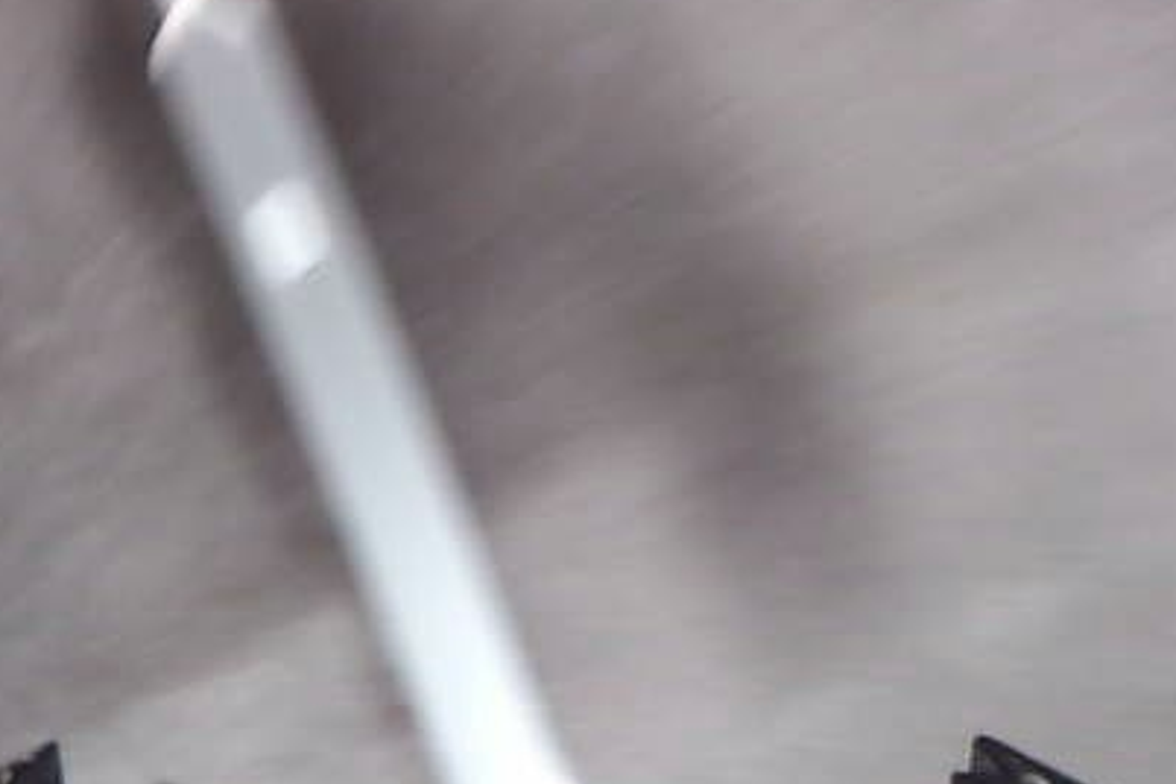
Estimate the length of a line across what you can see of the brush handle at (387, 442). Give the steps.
Real size ≈ 2.3 cm
Edges: (317, 471), (434, 424)
Apparent size = √((434 − 317)² + (471 − 424)²) = 126 px
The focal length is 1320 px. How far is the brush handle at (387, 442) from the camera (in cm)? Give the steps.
Depth = focal length × real size / apparent size = 1320 × 2.3 / 126 = 24.1 cm
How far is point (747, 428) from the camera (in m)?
0.26
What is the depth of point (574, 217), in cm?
25.9
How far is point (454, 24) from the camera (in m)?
0.26
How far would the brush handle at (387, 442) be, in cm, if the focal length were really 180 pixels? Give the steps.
Depth = focal length × real size / apparent size = 180 × 2.3 / 126 = 3.3 cm
